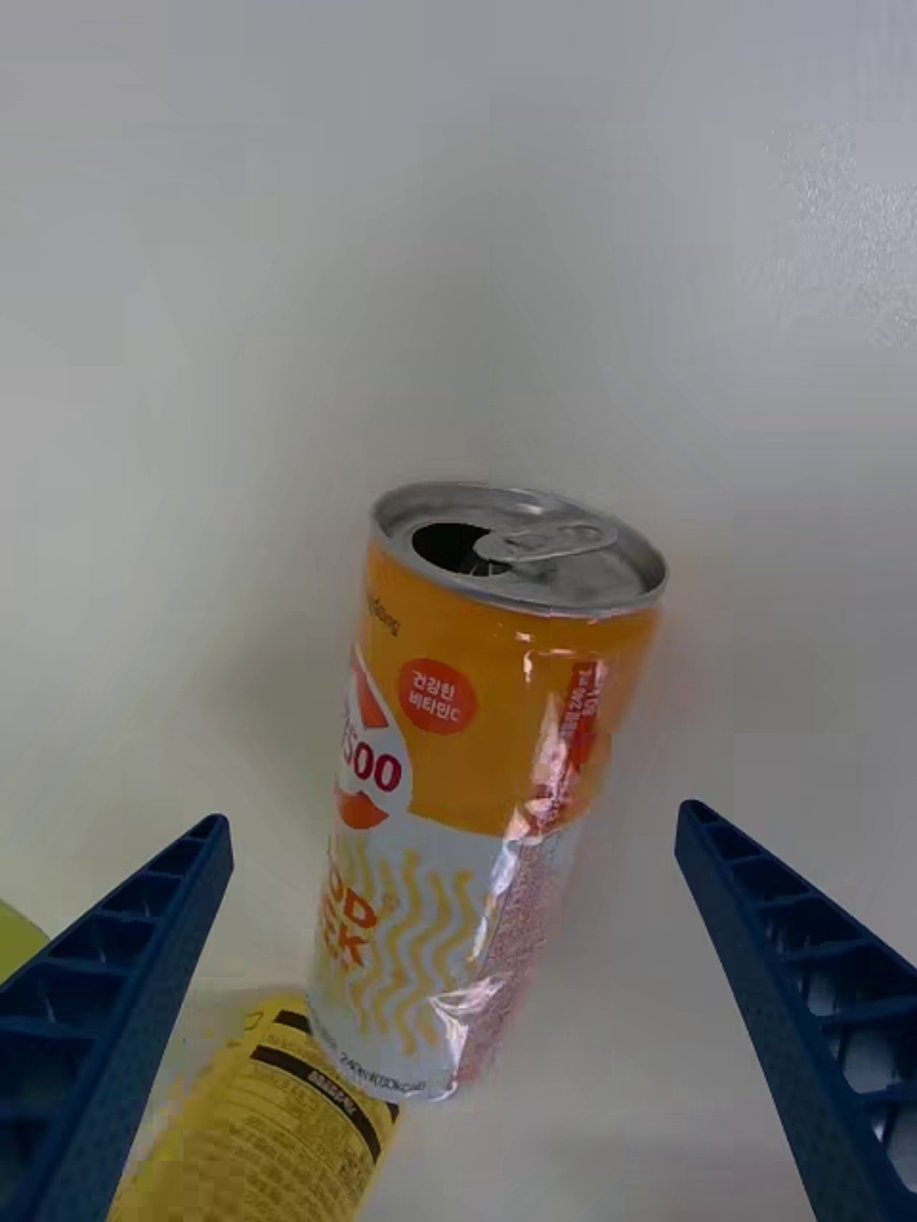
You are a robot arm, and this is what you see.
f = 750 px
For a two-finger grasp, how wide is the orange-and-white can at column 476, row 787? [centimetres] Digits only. 4.5
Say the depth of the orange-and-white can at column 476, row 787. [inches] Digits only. 4.9
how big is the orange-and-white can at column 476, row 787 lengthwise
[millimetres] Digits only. 136
